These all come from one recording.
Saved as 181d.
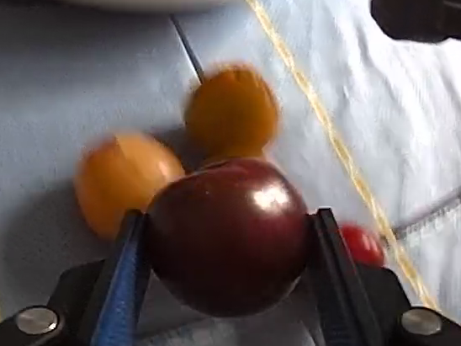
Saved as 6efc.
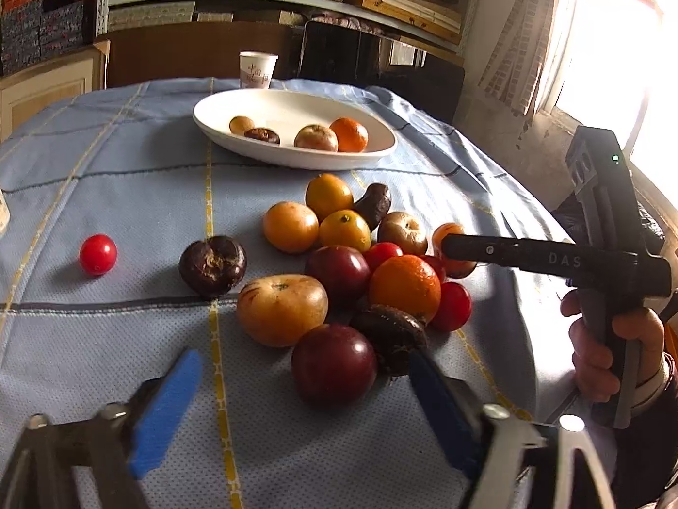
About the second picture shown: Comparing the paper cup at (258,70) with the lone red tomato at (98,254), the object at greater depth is the paper cup.
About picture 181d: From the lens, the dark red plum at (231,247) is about 10.4 centimetres away.
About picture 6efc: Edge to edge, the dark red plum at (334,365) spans 3.8 centimetres.
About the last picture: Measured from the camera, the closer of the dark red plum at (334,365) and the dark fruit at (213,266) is the dark red plum.
